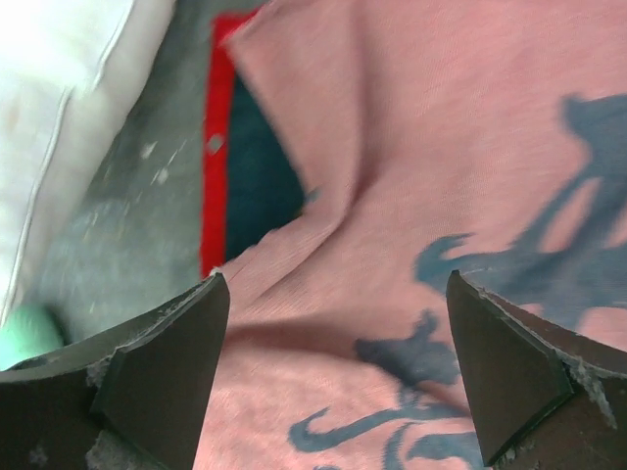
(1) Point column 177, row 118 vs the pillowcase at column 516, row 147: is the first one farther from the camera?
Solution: yes
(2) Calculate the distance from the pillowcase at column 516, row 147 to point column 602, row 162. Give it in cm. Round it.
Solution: Roughly 6 cm.
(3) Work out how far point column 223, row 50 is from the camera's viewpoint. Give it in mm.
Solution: Estimated at 339 mm.
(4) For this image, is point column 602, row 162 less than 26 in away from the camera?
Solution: yes
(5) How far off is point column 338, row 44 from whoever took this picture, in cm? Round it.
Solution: I'd estimate 31 cm.
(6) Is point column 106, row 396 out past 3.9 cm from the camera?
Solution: yes
